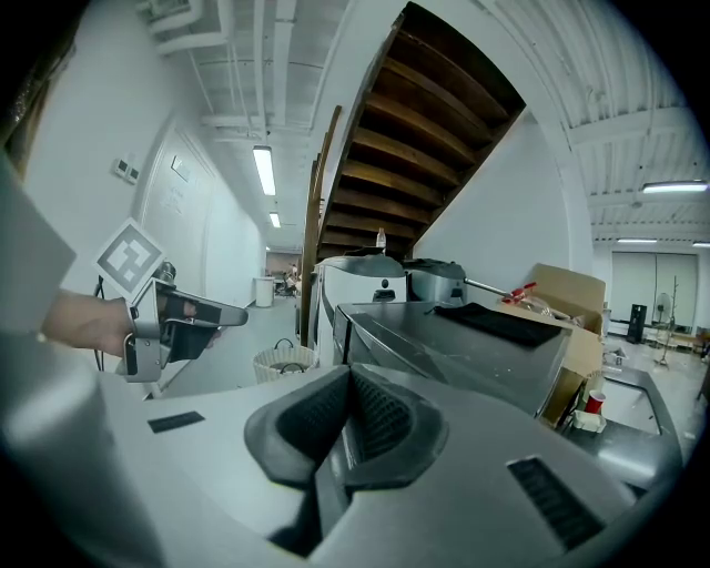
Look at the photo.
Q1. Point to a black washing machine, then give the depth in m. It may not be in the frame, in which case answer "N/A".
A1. N/A

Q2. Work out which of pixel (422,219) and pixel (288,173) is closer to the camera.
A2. pixel (422,219)

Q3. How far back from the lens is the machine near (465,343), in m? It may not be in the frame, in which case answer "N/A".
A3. 0.27 m

